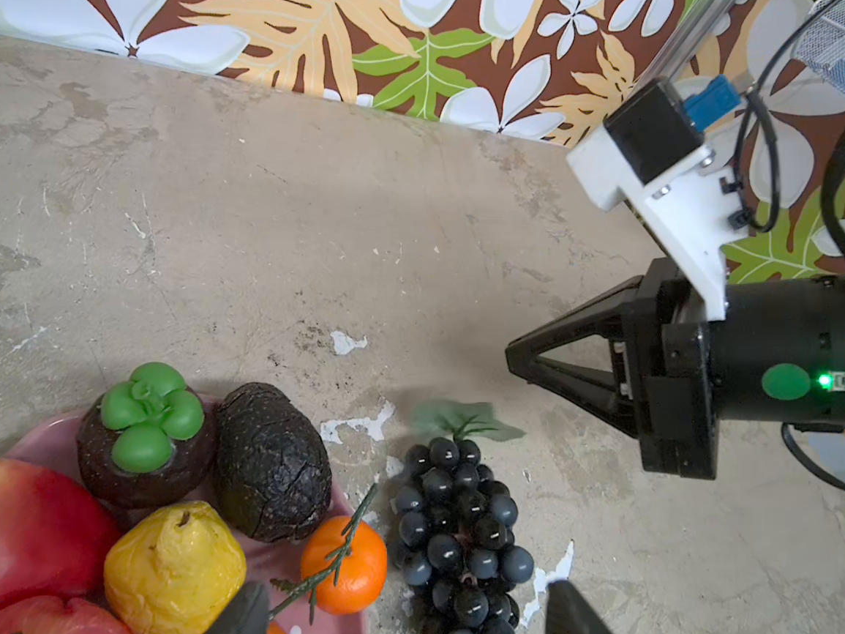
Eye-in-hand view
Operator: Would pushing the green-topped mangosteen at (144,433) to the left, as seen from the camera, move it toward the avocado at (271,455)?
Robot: No
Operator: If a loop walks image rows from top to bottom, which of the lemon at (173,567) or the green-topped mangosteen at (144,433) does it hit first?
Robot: The green-topped mangosteen
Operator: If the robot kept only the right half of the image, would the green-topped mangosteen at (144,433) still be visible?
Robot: No
